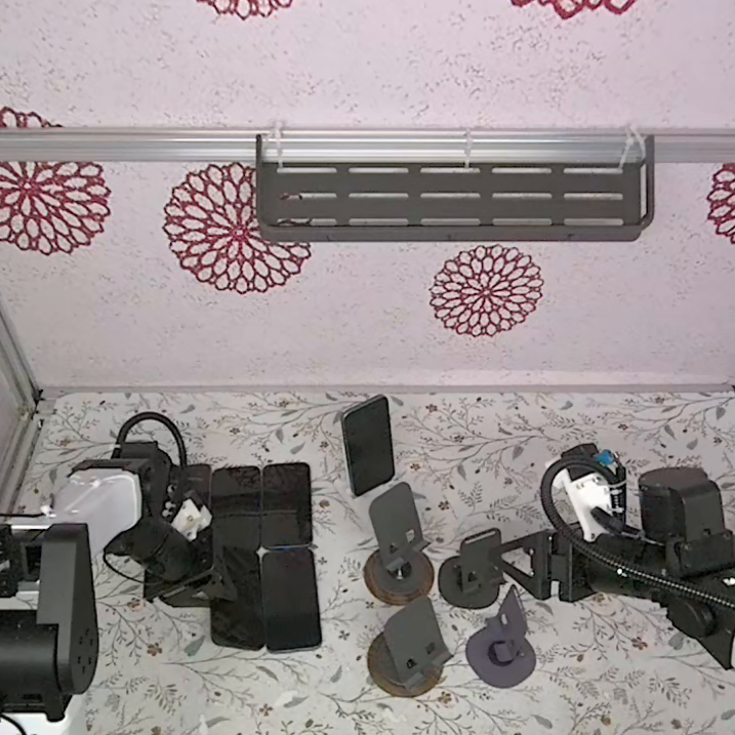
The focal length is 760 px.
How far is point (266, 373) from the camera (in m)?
1.267
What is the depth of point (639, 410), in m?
1.217
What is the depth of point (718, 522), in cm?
63.8
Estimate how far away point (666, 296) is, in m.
1.159
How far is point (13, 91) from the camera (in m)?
0.913
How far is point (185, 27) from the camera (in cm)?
85.8
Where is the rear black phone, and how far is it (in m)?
(367, 431), 1.005 m
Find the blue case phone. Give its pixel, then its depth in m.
(285, 499), 1.101 m
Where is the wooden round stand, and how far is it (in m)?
(408, 656), 0.875 m
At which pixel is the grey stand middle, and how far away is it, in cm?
(473, 579), 96.3 cm
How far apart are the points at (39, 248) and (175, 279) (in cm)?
19.0
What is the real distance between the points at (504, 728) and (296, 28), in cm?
83.5
